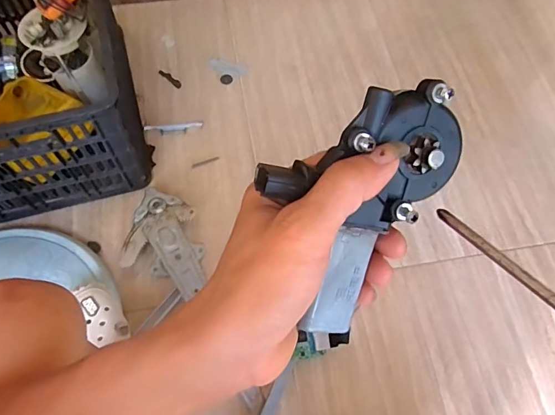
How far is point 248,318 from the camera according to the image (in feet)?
0.634

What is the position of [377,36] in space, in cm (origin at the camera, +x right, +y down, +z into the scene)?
(24.4, -41.8, 103.6)

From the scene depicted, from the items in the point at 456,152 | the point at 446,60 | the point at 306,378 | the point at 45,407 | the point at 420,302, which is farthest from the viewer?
the point at 446,60

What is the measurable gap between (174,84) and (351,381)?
0.698m

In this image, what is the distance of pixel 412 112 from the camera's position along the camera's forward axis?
22.5 centimetres

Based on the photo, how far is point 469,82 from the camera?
0.976 meters

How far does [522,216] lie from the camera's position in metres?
0.842

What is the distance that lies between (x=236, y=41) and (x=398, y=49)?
1.267 feet

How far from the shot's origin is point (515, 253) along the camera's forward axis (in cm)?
80.8

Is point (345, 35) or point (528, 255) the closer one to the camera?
point (528, 255)

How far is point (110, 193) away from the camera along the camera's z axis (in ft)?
2.712

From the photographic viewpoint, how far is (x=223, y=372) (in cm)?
20.2

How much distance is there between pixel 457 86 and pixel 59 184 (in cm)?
84.8

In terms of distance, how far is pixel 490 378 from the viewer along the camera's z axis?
2.398 ft

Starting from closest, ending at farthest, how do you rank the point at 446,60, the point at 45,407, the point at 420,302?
the point at 45,407
the point at 420,302
the point at 446,60

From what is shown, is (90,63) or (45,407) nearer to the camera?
(45,407)

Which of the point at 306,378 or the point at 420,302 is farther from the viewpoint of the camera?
the point at 420,302

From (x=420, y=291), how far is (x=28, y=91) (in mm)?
858

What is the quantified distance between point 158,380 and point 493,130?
916mm

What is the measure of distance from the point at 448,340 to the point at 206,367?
0.666 meters

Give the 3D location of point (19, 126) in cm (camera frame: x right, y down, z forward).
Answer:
(-35.8, -11.2, 58.6)

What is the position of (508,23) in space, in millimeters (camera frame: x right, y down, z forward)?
(562, -449, 1042)

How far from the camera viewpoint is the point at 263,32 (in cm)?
101.7
